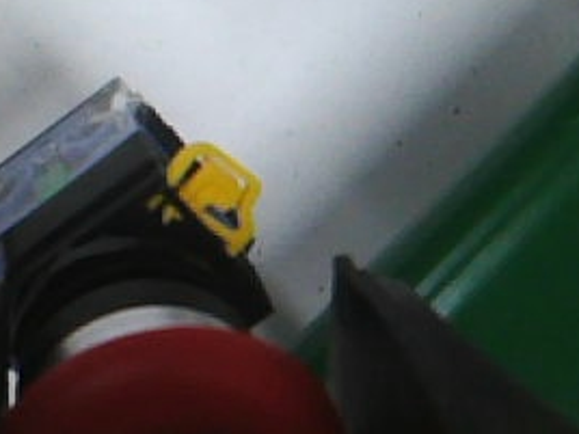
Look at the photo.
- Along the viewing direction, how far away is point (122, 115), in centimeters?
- 15.9 centimeters
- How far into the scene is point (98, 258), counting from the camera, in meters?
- 0.139 meters
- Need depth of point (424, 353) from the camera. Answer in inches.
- 4.2 inches
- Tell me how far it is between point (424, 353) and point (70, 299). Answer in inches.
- 1.9 inches
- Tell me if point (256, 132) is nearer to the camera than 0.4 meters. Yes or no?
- yes
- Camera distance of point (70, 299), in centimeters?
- 13.2 centimeters
